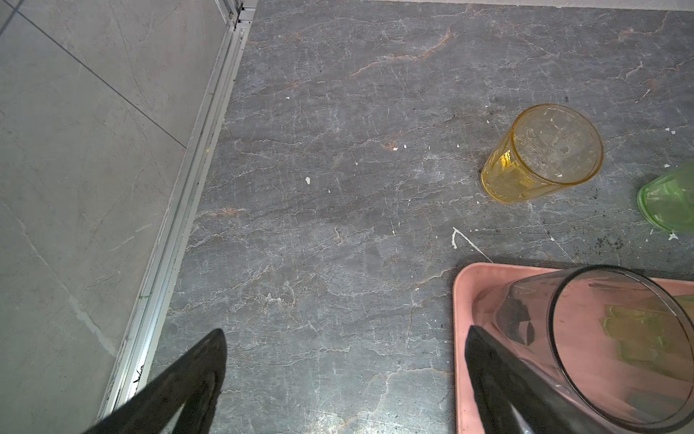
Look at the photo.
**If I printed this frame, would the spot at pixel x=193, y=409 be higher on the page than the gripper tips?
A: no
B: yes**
A

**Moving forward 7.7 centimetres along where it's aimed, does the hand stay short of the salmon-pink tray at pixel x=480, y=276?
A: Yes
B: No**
A

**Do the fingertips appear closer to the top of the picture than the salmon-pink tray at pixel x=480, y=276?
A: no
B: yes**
A

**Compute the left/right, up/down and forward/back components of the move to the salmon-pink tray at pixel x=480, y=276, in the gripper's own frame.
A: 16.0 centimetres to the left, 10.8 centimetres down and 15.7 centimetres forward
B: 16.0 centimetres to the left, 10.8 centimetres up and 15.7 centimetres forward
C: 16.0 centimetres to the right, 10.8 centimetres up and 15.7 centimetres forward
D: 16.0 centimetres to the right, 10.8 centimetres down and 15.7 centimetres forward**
D

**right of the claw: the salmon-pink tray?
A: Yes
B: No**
A

